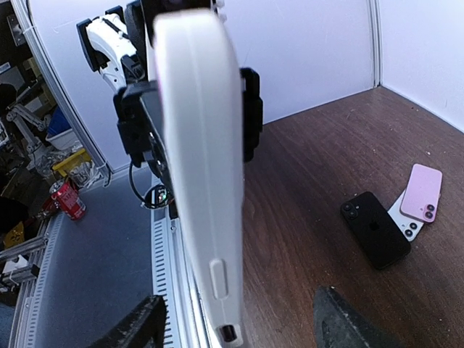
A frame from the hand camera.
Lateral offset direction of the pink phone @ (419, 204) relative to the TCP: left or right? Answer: To line up with the pink phone @ (419, 204), the gripper must shift right.
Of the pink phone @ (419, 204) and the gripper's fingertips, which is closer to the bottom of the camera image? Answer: The gripper's fingertips are closer to the bottom edge than the pink phone @ (419, 204).
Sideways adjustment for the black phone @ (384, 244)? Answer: Lining my fingers up with the black phone @ (384, 244) takes a sideways move of 23.6cm right.
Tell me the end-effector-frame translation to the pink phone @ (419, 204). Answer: In the end effector's own frame, reaching the pink phone @ (419, 204) takes a move of 32.9cm right, 10.9cm down and 24.1cm forward.
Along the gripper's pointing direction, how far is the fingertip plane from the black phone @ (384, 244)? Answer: The approach-axis offset between the TCP and the black phone @ (384, 244) is 19.6cm.
